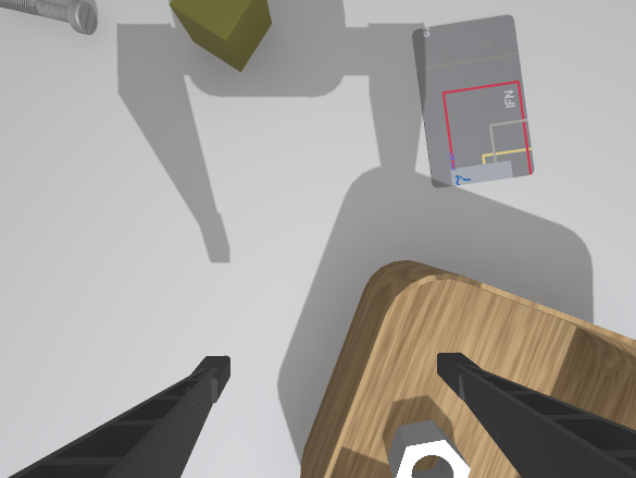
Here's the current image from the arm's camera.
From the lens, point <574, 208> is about 177 mm away.
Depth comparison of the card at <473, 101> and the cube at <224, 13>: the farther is the card.
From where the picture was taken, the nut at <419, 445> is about 160 mm away.
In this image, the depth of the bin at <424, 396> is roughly 176 mm.
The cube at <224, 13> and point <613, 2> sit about 202 mm from each other.
